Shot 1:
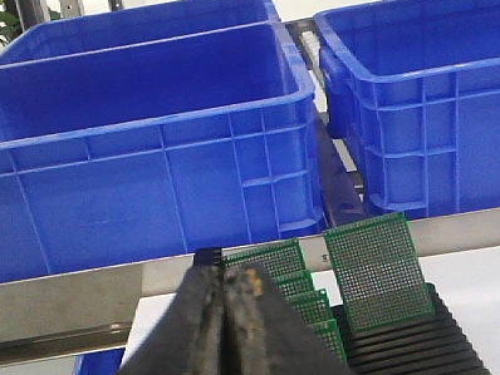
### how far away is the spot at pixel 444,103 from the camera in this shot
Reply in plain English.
Approximately 21.9 inches.

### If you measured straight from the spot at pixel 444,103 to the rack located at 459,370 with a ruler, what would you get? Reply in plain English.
That's roughly 10.0 inches.

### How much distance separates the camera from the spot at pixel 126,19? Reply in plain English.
Estimated at 42.5 inches.

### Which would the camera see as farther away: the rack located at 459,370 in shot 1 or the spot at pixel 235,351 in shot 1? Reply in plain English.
Probably the rack located at 459,370 in shot 1.

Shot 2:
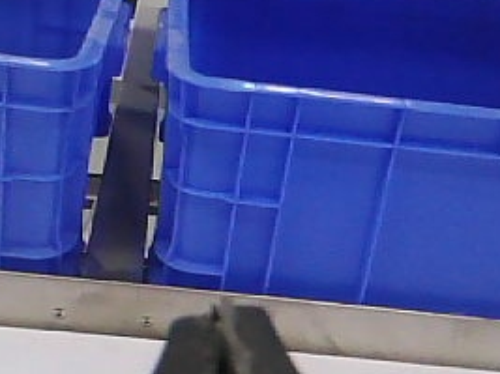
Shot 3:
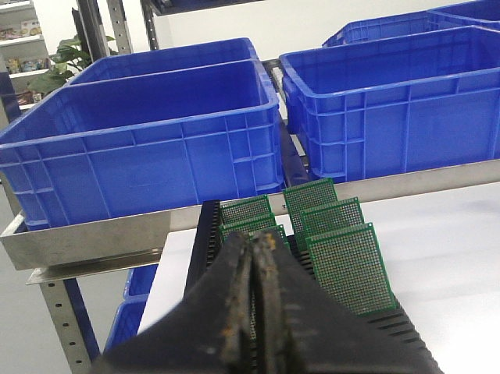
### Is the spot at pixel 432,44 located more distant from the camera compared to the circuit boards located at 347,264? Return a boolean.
True

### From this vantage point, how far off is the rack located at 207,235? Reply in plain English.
Its depth is about 15.9 inches.

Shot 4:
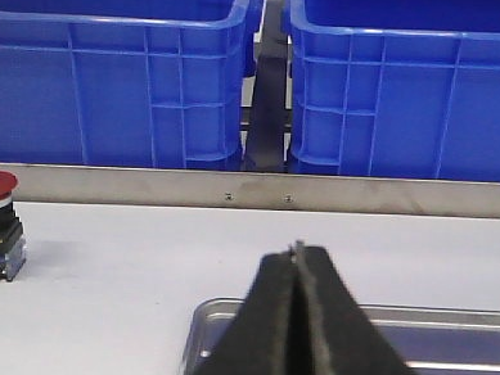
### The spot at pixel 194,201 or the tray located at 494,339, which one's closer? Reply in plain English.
Looks like the tray located at 494,339.

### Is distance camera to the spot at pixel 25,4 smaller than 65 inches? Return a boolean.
True

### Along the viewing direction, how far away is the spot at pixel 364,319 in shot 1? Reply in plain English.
I'd say 17.5 inches.

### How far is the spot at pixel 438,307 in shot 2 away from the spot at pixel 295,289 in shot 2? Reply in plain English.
Around 3.8 inches.

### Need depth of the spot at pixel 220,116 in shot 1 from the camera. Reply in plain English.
Its depth is about 21.4 inches.

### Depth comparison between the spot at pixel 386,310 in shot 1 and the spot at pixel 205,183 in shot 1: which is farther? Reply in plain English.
The spot at pixel 205,183 in shot 1 sits farther back.

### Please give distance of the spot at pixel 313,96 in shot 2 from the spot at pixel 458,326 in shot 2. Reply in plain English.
It comes to 7.4 inches.

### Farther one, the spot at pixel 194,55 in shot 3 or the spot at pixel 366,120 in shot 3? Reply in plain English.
The spot at pixel 194,55 in shot 3, I'd say.

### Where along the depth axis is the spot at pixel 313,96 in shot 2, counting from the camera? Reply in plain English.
About 21.4 inches.

